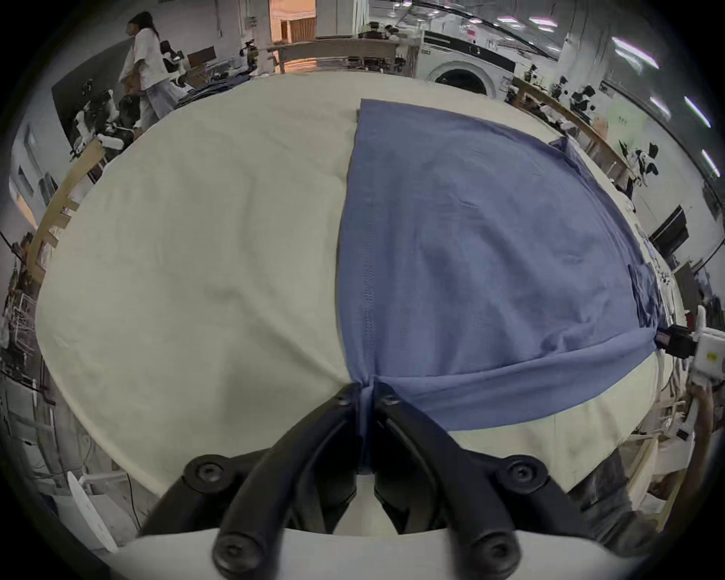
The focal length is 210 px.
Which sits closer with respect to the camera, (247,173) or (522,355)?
(522,355)

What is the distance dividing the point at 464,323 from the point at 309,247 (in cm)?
13.3

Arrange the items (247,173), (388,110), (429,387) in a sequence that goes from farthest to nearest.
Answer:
(388,110)
(247,173)
(429,387)

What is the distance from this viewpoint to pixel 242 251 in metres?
0.140

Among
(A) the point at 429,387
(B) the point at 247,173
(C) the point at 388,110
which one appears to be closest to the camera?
(A) the point at 429,387

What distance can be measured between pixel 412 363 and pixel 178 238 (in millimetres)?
224

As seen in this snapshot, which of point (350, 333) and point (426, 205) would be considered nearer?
point (350, 333)

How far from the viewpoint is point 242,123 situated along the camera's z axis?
0.796 feet

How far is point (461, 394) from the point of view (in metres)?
0.148

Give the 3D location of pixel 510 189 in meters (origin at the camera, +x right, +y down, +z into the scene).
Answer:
(0.193, -0.133, 0.219)

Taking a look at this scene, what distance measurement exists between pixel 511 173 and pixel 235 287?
35.9 centimetres

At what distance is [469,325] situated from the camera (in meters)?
0.158

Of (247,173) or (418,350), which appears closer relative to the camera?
(418,350)

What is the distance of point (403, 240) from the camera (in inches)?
6.78

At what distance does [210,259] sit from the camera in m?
0.137

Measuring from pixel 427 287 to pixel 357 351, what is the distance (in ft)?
0.238

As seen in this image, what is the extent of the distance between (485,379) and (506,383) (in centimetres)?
2.8

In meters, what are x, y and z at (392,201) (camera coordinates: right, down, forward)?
(0.027, -0.082, 0.187)

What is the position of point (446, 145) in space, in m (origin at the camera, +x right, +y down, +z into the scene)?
(0.115, -0.199, 0.237)

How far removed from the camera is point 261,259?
0.140 m

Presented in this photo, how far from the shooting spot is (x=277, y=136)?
0.701 ft

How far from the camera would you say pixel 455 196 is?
0.194 metres

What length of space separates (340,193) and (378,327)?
0.115m
